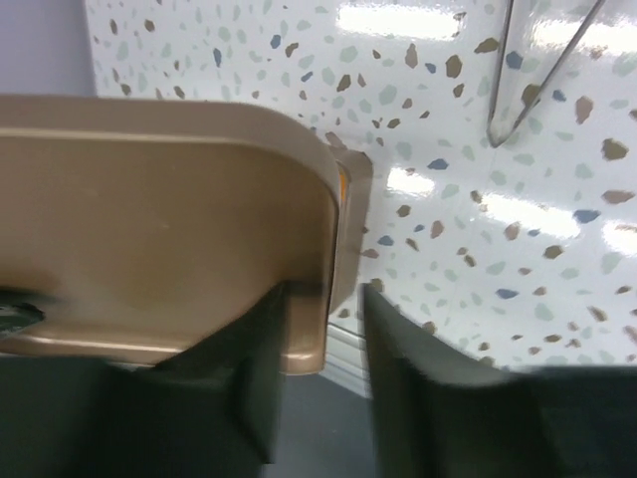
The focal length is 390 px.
Say which is nearer to the lens: the point at x=46, y=110 or the point at x=269, y=50.
point at x=46, y=110

Estimate, in the real 3D scene, the distance from the point at x=573, y=81 to the point at x=316, y=24. Give it in cm. Number only.
25

Please report the distance between the lens and the point at x=453, y=312. Give it in cm. Number only.
43

Distance from camera to the point at x=316, y=24: does it exceed 60cm? (yes/no)
No.

